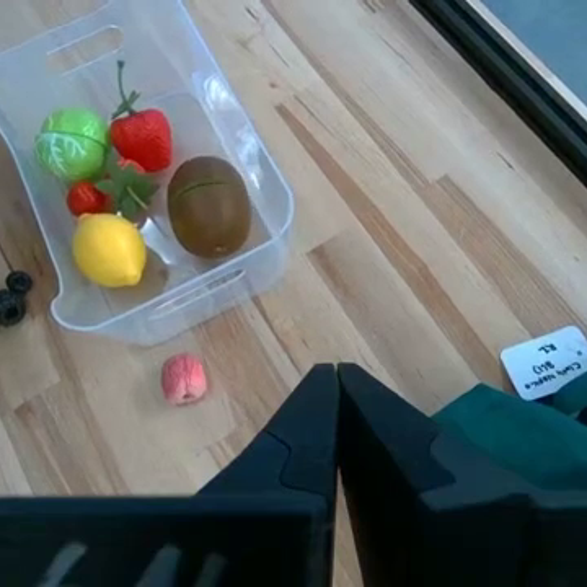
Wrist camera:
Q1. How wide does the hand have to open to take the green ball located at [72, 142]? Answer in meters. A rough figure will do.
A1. 0.05 m.

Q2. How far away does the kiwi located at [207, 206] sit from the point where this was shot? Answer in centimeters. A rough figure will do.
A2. 33 cm.

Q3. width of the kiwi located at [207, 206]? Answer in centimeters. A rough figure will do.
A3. 5 cm.

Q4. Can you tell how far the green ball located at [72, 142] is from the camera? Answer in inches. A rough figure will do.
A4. 14 in.

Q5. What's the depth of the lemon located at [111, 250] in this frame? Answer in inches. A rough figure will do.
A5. 13 in.

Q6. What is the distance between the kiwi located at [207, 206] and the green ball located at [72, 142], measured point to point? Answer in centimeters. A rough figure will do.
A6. 11 cm.

